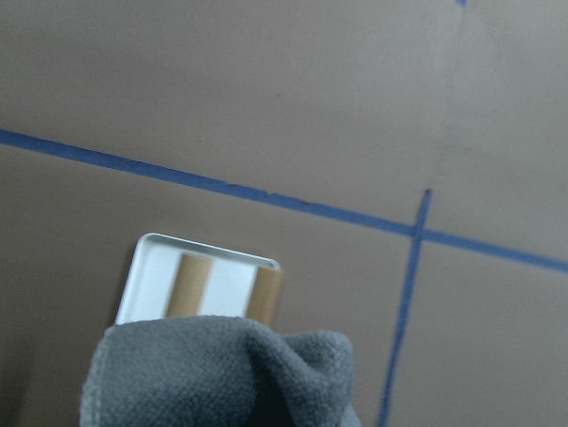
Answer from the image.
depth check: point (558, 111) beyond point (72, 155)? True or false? True.
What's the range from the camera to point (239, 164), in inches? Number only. 13.4
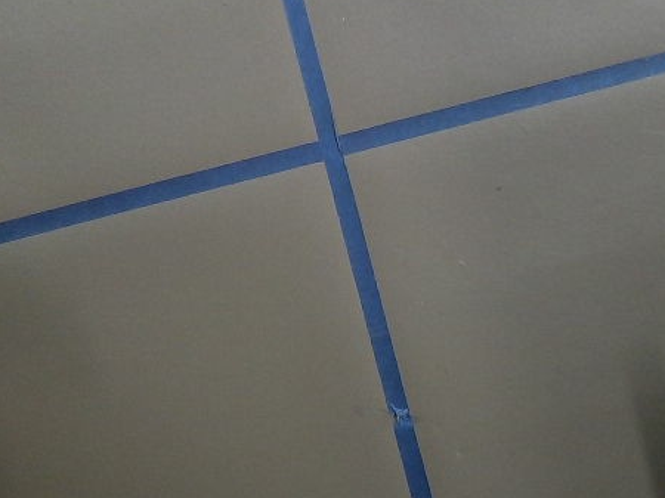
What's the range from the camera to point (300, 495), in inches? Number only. 13.1
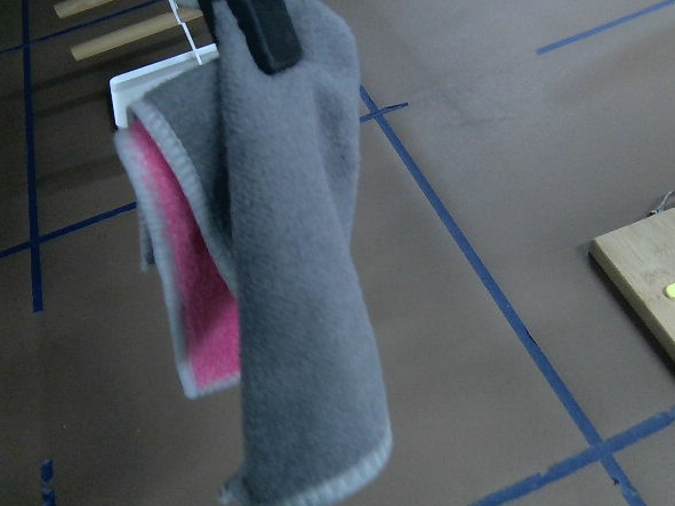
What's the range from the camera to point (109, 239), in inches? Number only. 21.7
